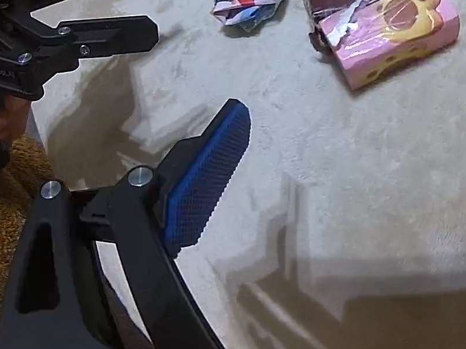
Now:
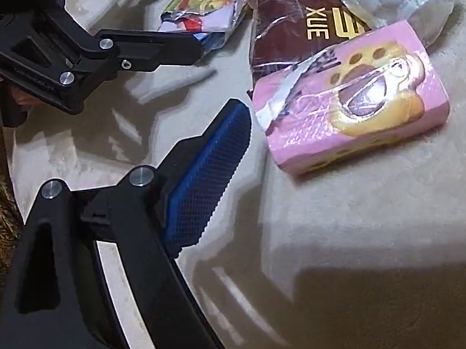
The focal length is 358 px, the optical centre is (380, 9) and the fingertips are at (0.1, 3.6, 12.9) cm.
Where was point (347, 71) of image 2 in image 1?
[387, 2]
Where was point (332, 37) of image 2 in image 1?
out of view
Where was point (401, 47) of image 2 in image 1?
out of view
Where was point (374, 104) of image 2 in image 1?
[409, 20]
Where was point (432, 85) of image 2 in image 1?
[446, 5]
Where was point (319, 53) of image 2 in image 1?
out of view
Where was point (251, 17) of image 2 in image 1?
out of view
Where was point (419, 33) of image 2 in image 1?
out of view
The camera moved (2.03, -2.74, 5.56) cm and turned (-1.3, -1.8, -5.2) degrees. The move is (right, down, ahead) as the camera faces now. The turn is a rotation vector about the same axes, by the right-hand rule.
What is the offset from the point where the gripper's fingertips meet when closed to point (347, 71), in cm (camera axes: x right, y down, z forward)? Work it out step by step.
In image 1: (387, 2)
Lens distortion: small
With the camera's turn undone = (387, 2) rotated by (1.3, 1.8, 5.2) degrees = (399, -5)
Disparity in y = -5 - 71 = -76 px
Pixels from centre = -5 - 9 = -14 px
Depth = (focal length * move down - pixels from centre * move ahead) / disparity = (358 * (-2.74) - (-14) * 5.56) / (-76) = (-980.92 - (-77.84)) / (-76) = -903.08 / (-76) = 11.9 cm
Right of the camera = (x - centre x) * depth / focal length = (347 - 380) * 11.9 / 358 = -1.1 cm
Down from the camera = (y - centre y) * depth / focal length = (71 - 9) * 11.9 / 358 = 2.1 cm
From the fingertips = (right, down, depth) - fingertips = (-1.1, 2.1, 11.9) - (0.1, 3.6, 12.9) = (-1.2, -1.5, -1.0) cm
Is that point where the fingertips would close? maybe
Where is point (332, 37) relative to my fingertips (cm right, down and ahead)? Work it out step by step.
In image 1: out of view, so can't triangulate
Depth ~ 14.7 cm
Right of the camera = (x - centre x) * depth / focal length = (332 - 380) * 14.7 / 358 = -2.0 cm
Down from the camera = (y - centre y) * depth / focal length = (37 - 9) * 14.7 / 358 = 1.1 cm
From the fingertips = (right, down, depth) - fingertips = (-2.0, 1.1, 14.7) - (0.1, 3.6, 12.9) = (-2.1, -2.5, 1.8) cm
Is that point where the fingertips would close? no
